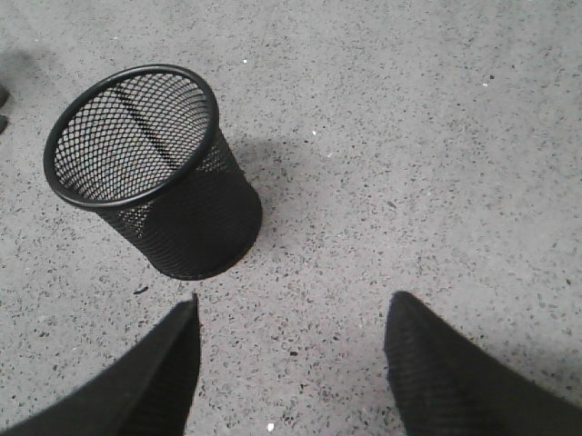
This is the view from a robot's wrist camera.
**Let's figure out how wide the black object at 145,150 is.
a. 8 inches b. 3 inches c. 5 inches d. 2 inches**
b. 3 inches

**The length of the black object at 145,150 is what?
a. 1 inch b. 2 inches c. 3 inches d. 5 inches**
d. 5 inches

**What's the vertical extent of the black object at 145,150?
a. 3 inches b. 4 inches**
b. 4 inches

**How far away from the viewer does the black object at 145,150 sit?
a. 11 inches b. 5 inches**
a. 11 inches

